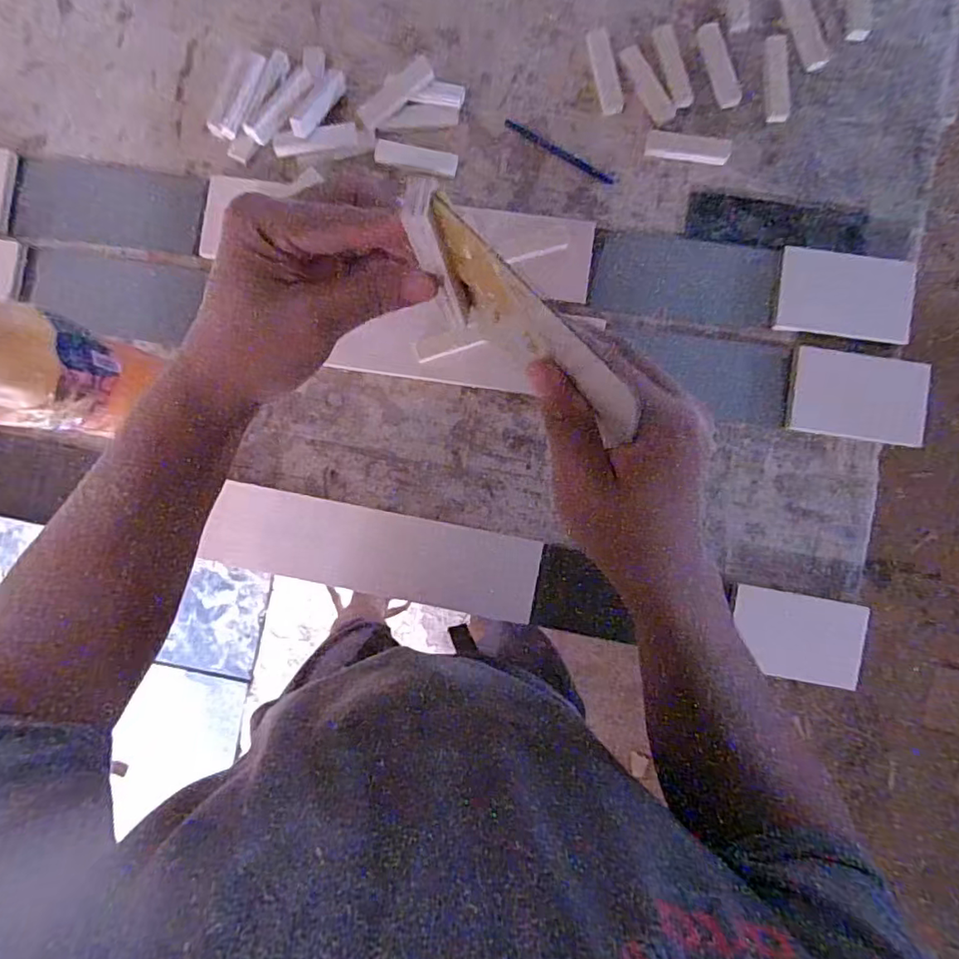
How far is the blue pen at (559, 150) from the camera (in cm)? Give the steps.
Edges: (504, 120), (613, 184)
Real span parallel to the image plane ≈ 13.8 cm
Apparent span = √((613 − 504)² + (184 − 120)²) = 126 px
Focal length ≈ 560 px
Depth = focal length × real span ÷ apparent span = 560 × 13.8 ÷ 126 = 61.3 cm
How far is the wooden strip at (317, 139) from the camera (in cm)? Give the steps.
Edges: (272, 146), (357, 133)
Real span parallel to the image plane ≈ 9.3 cm
Apparent span = √((357 − 272)² + (146 − 133)²) = 86 px
Depth = focal length × real span ÷ apparent span = 560 × 9.3 ÷ 86 = 60.6 cm
